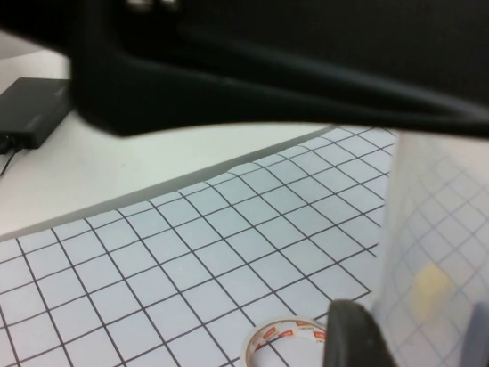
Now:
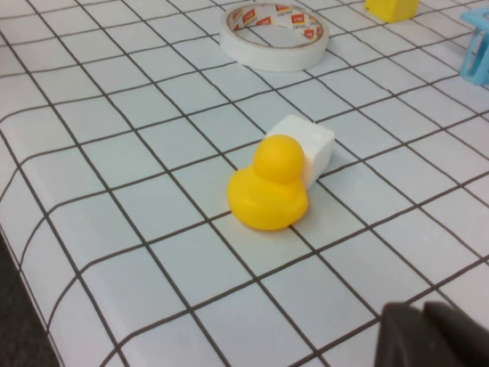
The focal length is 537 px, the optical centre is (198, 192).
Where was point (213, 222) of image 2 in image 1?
out of view
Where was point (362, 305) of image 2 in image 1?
out of view
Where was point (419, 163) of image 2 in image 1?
out of view
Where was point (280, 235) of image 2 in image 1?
out of view
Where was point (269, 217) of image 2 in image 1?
out of view
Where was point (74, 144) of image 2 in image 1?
out of view
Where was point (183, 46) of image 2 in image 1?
out of view
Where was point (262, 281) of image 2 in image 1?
out of view
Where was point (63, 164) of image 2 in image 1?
out of view
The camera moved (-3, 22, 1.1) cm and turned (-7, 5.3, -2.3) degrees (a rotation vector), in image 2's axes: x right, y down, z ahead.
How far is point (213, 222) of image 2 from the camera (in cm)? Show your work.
Match in image 1: out of view, so can't triangulate
Depth ≈ 29.9 cm
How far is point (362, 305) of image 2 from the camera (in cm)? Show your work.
Match in image 1: out of view, so can't triangulate
Depth ≈ 26.8 cm
